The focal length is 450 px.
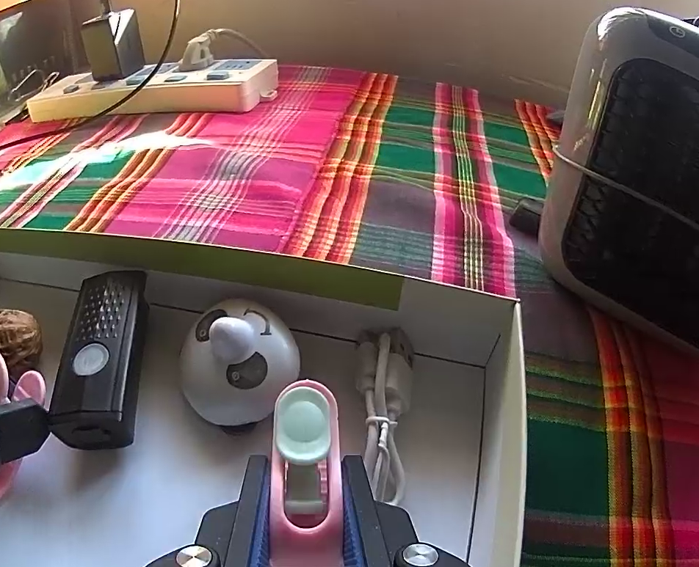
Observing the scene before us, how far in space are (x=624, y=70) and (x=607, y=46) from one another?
1.2 cm

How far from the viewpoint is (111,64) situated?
1.120 feet

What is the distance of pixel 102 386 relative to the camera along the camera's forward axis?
0.388 ft

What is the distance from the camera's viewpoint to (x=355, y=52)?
1.525 feet

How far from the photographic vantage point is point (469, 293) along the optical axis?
0.451 ft

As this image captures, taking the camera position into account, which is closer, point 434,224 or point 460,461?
point 460,461

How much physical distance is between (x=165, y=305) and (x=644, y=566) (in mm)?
202

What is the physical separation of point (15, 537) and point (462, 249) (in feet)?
0.717

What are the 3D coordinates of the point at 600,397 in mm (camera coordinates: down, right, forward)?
(40, 99, 153)

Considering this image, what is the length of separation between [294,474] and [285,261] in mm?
69

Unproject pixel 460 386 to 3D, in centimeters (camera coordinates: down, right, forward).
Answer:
(3.5, 3.9, 15.1)

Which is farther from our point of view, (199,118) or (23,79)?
(23,79)

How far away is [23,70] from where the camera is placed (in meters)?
0.423

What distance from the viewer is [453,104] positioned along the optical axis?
1.203 feet

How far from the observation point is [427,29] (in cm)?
43.0

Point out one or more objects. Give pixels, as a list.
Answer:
- grey heater (684, 173)
- coiled white cable (380, 393)

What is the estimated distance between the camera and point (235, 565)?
6.8cm
